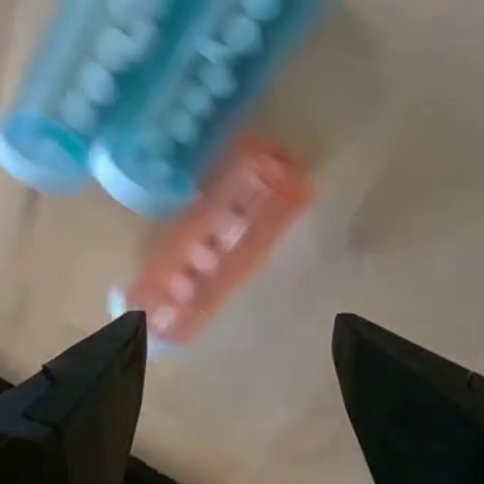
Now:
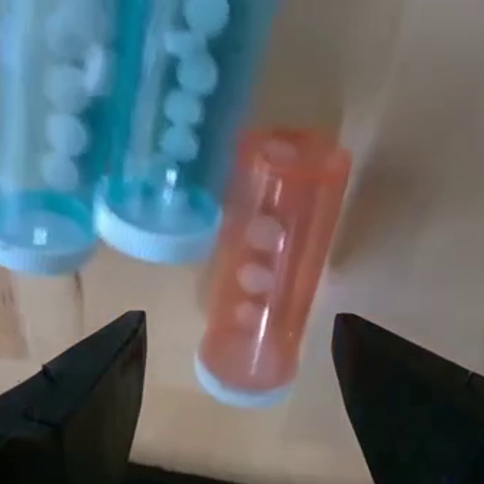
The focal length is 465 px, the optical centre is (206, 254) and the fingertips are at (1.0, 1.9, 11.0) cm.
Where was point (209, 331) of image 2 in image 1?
[139, 281]
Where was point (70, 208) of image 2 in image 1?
[69, 143]
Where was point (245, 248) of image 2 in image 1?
[201, 228]
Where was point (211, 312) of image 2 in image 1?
[147, 266]
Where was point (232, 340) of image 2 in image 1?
[156, 298]
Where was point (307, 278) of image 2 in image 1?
[241, 271]
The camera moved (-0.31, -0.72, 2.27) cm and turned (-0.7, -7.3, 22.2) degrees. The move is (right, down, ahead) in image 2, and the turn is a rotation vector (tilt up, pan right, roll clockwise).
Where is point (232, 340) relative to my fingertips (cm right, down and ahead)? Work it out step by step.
Match in image 1: (156, 298)
Lens distortion: small
Without the rotation = (156, 298) rotated by (0.7, 7.3, -22.2) degrees = (233, 297)
Disparity in y = 297 − 340 = -43 px
Pixels from centre = 297 − 254 = 43 px
Depth = (focal length × move down − pixels from centre × move ahead) ÷ disparity = (465 × (-0.72) − 43 × 2.27) ÷ (-43) = (-334.8 − 97.61) ÷ (-43) = -432.41 ÷ (-43) = 10.1 cm
Right of the camera = (x − centre x) × depth ÷ focal length = (232 − 206) × 10.1 ÷ 465 = 0.6 cm
Down from the camera = (y − centre y) × depth ÷ focal length = (340 − 254) × 10.1 ÷ 465 = 1.9 cm
From the fingertips = (right, down, depth) − fingertips = (0.6, 1.9, 10.1) − (1.0, 1.9, 11.0) = (-0.4, 0.0, -0.9) cm
If I closed now, would that point be between the fingertips? yes
